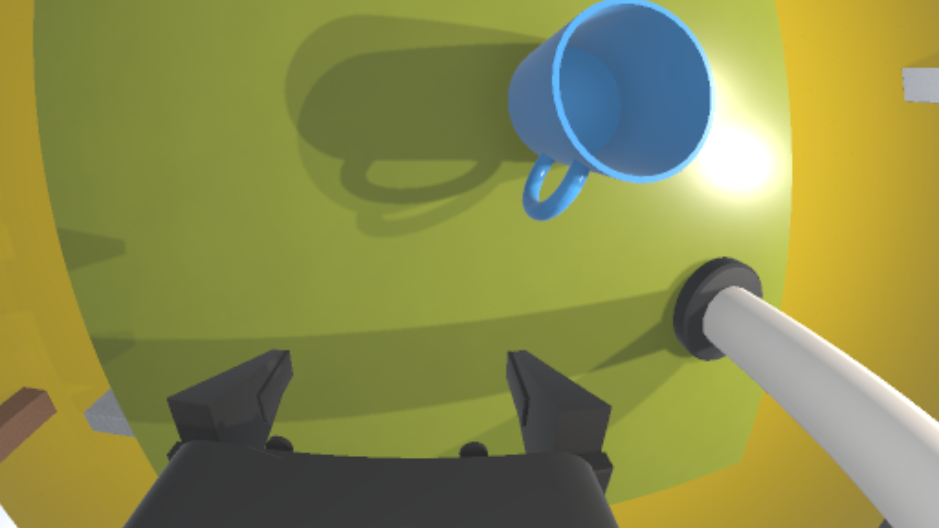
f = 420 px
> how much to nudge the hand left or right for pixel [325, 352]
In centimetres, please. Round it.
Maybe 7 centimetres left.
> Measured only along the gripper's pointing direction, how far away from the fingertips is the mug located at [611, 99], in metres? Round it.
Still 0.17 metres.
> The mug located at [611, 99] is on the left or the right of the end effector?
Right, as far as I can tell.
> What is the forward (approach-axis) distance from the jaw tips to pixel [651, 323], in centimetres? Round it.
Estimated 18 centimetres.
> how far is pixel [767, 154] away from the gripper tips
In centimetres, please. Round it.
35 centimetres in a straight line.
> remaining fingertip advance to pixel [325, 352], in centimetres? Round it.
18 centimetres ahead.
